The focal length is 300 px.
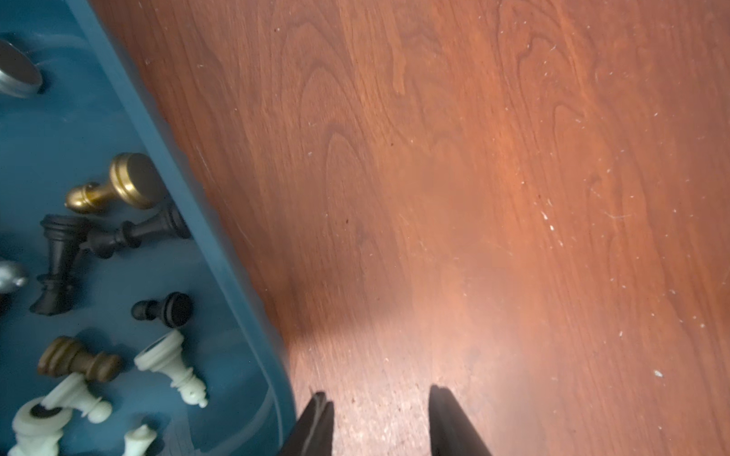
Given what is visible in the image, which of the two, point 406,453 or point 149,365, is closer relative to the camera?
point 149,365

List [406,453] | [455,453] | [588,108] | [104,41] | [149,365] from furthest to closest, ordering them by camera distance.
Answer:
[588,108]
[406,453]
[149,365]
[104,41]
[455,453]

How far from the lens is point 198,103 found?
17.3cm

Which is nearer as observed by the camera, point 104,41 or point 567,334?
point 104,41

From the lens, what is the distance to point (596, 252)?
0.185m

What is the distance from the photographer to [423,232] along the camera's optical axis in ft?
0.585

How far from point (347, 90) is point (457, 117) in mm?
69

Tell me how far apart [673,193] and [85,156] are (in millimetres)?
353

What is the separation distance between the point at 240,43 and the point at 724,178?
1.085 feet

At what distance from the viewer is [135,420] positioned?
0.157m

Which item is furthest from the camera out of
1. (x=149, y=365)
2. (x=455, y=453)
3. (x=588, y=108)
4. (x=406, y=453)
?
(x=588, y=108)

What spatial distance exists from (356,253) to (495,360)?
0.102 m

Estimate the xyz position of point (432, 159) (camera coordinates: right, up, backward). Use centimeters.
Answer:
(4.2, 3.9, -18.2)

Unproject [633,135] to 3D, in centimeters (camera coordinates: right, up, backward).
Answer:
(18.3, 5.8, -19.2)

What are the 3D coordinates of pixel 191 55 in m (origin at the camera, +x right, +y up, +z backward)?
(-0.095, 0.090, -0.174)

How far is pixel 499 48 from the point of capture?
0.621ft

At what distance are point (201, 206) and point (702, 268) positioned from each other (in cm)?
29.9

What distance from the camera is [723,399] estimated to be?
7.29 inches

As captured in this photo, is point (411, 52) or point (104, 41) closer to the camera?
point (104, 41)

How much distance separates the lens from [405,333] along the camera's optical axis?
0.571 ft

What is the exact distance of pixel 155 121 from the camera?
10.9 centimetres

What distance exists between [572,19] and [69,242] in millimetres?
313

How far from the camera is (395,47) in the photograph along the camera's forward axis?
18.4 centimetres
